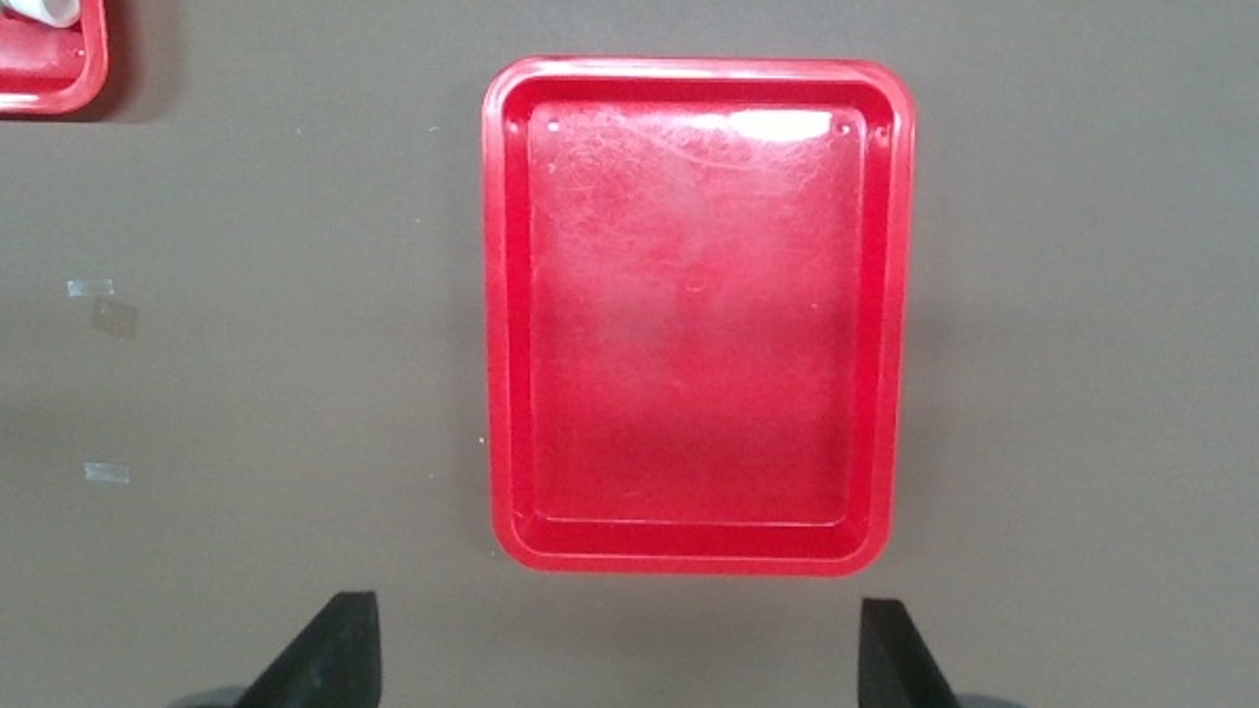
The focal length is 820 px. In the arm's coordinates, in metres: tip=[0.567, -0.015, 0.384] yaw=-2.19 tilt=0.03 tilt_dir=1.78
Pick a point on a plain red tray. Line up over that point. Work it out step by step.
Plain red tray: at (698, 315)
Spot straight below the gripper: (672, 327)
Offset right in the picture ~ 0.018 m
Offset up in the picture ~ 0.008 m
Picture right, in the arm's axes = (cos(yaw), sin(yaw)) = (cos(-2.19), sin(-2.19)) = (-0.580, -0.814)
Picture up, in the arm's axes = (-sin(yaw), cos(yaw)) = (0.814, -0.580)
Move = offset right * picture right + offset up * picture up = 0.018 * (-0.580, -0.814) + 0.008 * (0.814, -0.580) = (-0.004, -0.019) m
Target = tip + move = (0.567, -0.015) + (-0.004, -0.019) = (0.563, -0.034) m
Length of the move = sqrt((-0.004)**2 + (-0.019)**2) = 0.019 m
Lined up to begin with (within 0.02 m)? 0.019 < 0.02, so yes
